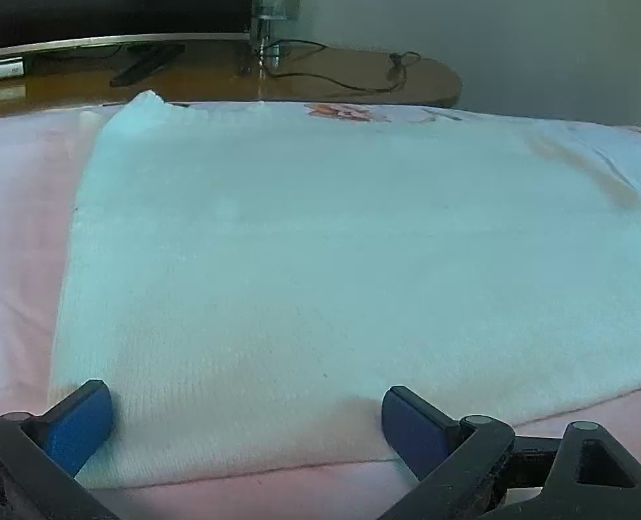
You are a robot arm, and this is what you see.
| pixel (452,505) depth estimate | 7 centimetres |
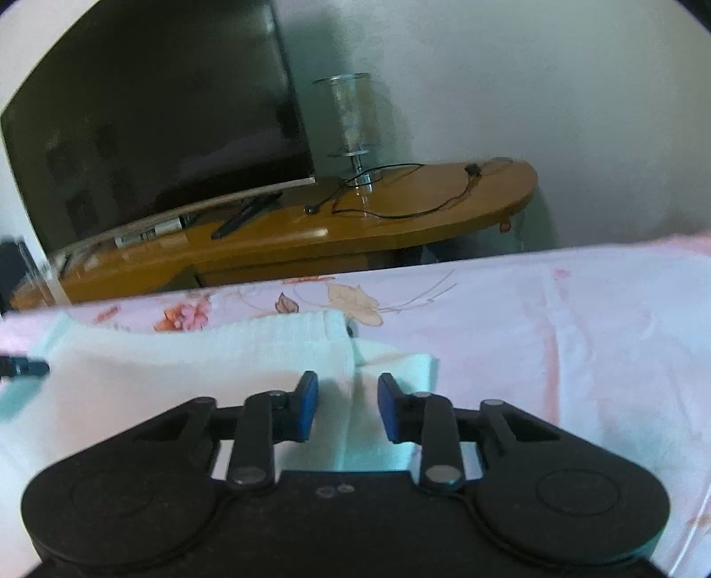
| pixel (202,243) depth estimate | 68 centimetres |
